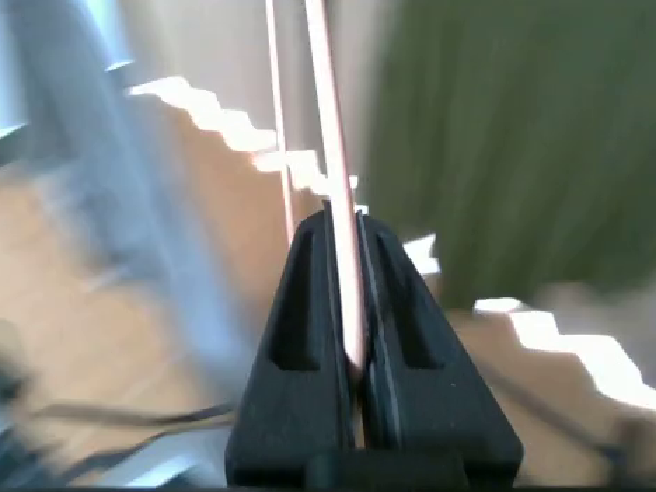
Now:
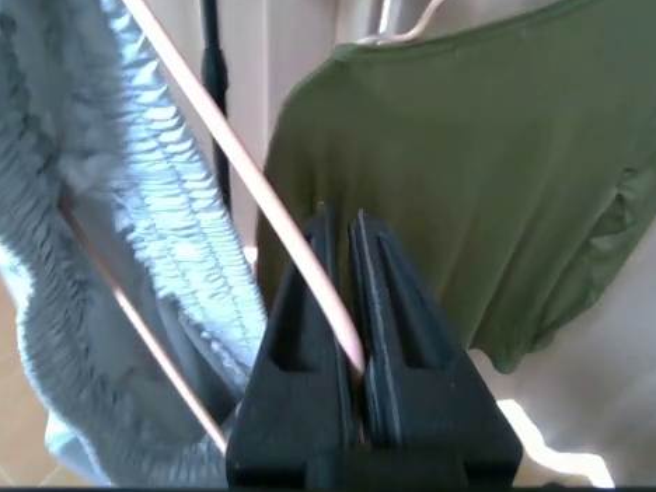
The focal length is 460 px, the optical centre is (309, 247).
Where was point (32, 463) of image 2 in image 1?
[134, 364]
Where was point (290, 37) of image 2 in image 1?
out of view
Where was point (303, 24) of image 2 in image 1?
out of view
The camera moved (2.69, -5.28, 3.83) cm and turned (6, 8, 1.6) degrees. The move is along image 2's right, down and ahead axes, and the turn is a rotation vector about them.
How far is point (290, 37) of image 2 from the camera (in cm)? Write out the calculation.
In image 1: out of view, so can't triangulate
Estimated depth ~ 66.3 cm
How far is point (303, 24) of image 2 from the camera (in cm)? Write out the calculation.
In image 1: out of view, so can't triangulate
Estimated depth ~ 64.2 cm
